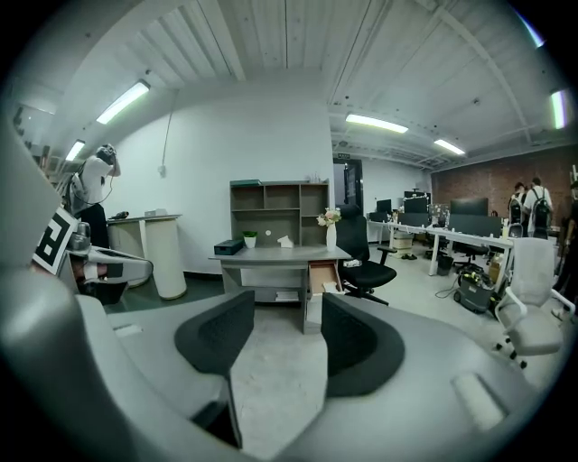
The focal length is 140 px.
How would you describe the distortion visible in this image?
Strong wide-angle fisheye distortion.
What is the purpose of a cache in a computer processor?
A cache stores frequently used data close to the processor so that it can be accessed more quickly.
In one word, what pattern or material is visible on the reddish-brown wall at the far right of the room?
Brick
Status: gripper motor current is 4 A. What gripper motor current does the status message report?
The reported gripper motor current is 4 A.
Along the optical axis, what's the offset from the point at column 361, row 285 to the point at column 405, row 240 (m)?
1.40 meters.
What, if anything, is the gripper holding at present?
Nothing; it is empty.
